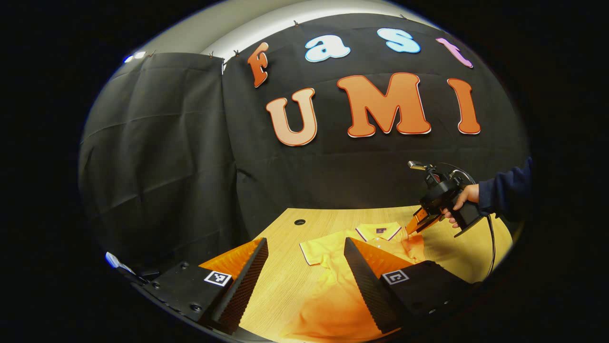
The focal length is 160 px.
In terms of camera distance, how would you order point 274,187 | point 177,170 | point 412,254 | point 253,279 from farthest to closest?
point 274,187 → point 177,170 → point 412,254 → point 253,279

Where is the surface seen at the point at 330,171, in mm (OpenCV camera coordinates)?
(130, -22, 747)

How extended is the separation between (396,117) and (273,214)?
966 millimetres

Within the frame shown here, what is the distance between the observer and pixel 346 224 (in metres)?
0.613

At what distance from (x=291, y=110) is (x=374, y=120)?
0.407 metres

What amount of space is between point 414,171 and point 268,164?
799 millimetres

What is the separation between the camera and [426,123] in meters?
0.469

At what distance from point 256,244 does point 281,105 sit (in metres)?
0.767

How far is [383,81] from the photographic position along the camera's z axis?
469mm

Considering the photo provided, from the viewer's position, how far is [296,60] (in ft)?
1.890

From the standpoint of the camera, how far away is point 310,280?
34.3 centimetres

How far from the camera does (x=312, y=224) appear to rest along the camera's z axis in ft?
2.186

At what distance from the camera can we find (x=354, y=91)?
0.537 metres

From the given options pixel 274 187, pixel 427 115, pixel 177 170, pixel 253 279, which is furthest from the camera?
pixel 274 187

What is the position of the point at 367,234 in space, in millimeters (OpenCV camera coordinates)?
(235, 248, 497)

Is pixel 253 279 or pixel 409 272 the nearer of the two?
pixel 409 272

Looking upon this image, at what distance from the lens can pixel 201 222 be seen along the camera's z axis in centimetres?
71.1

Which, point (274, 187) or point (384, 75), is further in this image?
point (274, 187)

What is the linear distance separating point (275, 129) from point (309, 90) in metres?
0.299

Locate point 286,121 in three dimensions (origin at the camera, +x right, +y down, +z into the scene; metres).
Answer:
(-0.094, -0.320, 0.739)

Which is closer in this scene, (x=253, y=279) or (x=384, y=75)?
(x=253, y=279)

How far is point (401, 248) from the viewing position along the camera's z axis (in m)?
0.363

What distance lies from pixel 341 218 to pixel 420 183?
0.441 m
